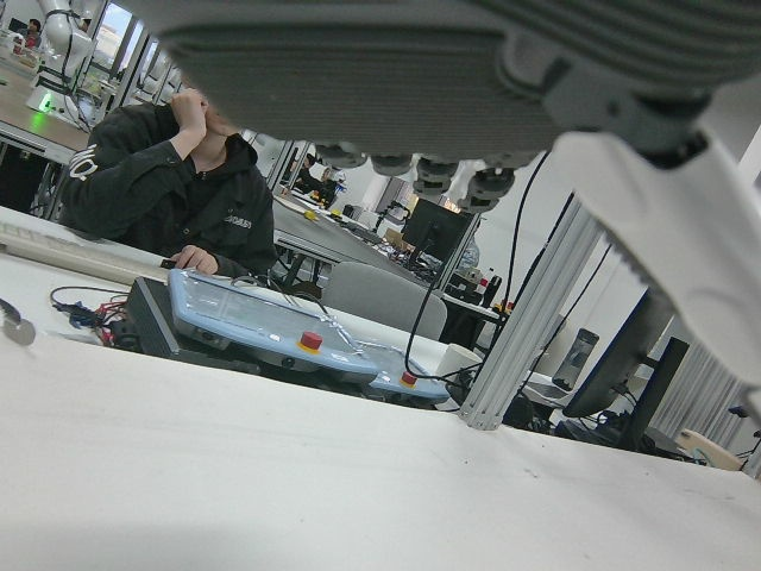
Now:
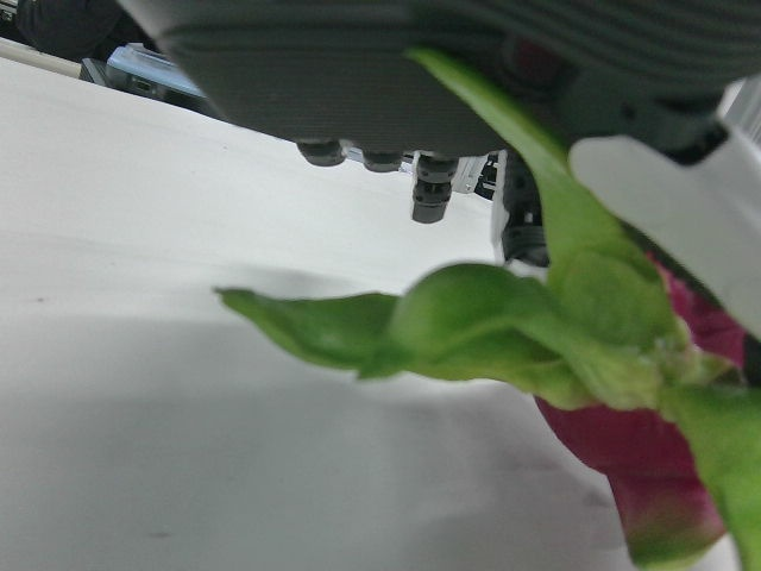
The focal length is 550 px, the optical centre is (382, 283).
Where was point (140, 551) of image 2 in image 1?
out of view
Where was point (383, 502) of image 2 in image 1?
out of view
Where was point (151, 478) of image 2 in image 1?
out of view
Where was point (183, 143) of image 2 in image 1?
[275, 456]
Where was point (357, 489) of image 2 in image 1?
out of view
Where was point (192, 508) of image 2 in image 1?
out of view
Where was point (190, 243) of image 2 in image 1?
out of view
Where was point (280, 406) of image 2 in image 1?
out of view
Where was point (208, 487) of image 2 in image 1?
out of view
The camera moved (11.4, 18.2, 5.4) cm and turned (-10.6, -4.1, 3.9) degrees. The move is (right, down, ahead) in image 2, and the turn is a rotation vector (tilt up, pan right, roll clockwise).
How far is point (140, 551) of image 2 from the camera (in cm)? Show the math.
Match in image 1: out of view, so can't triangulate
Depth by eye ≈ 12.0 cm
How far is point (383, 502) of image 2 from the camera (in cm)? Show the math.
Match in image 1: out of view, so can't triangulate
Depth by eye ≈ 16.2 cm
